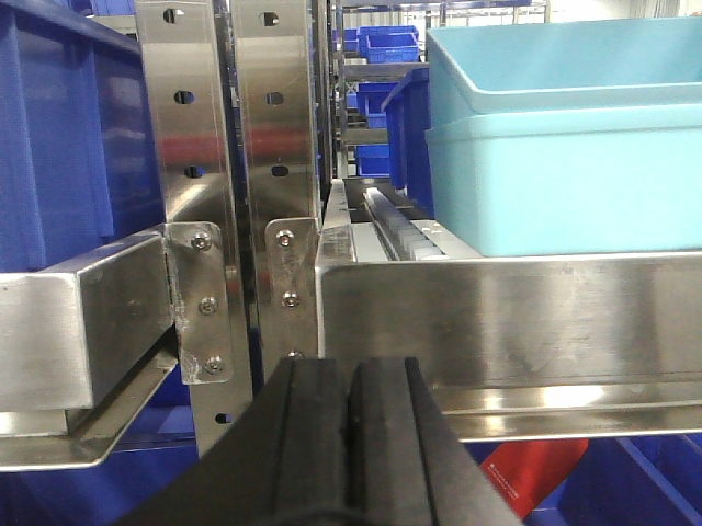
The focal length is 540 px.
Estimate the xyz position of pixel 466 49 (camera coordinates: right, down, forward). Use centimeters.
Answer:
(13.6, -20.0, 57.6)

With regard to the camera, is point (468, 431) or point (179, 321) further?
point (179, 321)

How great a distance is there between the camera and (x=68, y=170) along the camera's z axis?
38.7 cm

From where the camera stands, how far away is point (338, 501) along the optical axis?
0.236 ft

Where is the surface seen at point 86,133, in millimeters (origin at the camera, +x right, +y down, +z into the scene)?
(-191, -80, 412)

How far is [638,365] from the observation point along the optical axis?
281 mm

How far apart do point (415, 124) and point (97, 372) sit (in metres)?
0.497

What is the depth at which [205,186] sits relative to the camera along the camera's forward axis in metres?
0.364

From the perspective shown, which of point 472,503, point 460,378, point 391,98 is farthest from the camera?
point 391,98

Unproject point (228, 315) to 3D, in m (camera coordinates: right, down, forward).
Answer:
(-0.081, 0.056, 0.398)

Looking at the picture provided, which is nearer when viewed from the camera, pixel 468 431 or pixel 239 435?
pixel 239 435

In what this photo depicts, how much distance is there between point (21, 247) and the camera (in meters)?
0.337

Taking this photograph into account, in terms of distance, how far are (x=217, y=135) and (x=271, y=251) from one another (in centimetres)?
8.7

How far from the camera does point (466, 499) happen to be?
71 millimetres

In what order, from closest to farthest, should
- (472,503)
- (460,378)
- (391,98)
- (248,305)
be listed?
(472,503)
(460,378)
(248,305)
(391,98)

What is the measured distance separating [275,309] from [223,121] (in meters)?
0.145

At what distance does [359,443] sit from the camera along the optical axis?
8.5cm

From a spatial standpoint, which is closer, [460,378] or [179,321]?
[460,378]

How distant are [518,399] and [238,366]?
222 millimetres

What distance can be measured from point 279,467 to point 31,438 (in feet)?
0.880

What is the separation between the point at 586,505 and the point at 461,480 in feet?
3.188

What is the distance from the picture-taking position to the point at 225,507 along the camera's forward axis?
6.8 centimetres

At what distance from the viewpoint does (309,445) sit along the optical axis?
0.272ft
